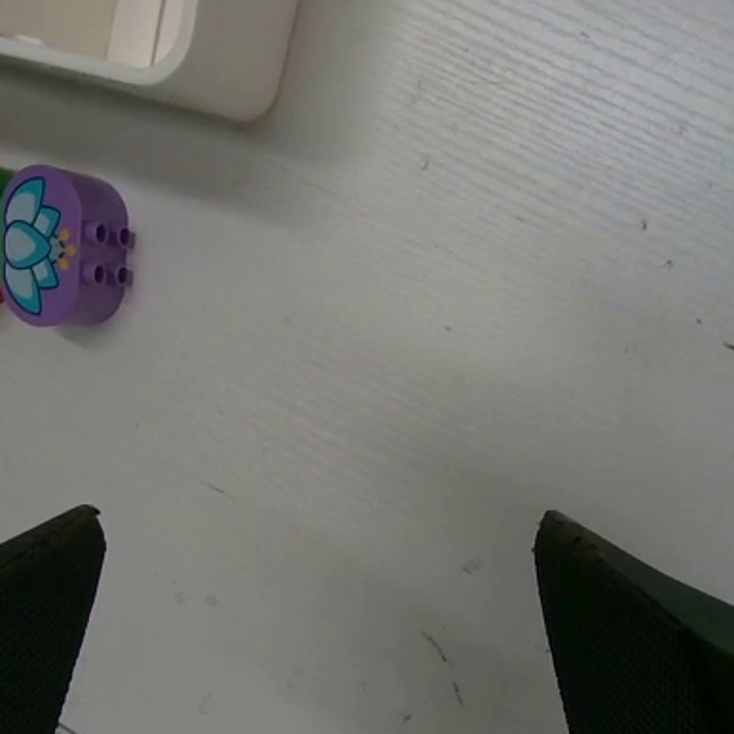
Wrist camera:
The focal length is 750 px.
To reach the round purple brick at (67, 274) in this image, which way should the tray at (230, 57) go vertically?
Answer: down
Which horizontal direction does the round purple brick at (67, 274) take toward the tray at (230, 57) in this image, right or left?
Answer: right
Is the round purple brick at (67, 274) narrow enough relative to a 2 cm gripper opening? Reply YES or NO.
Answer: NO
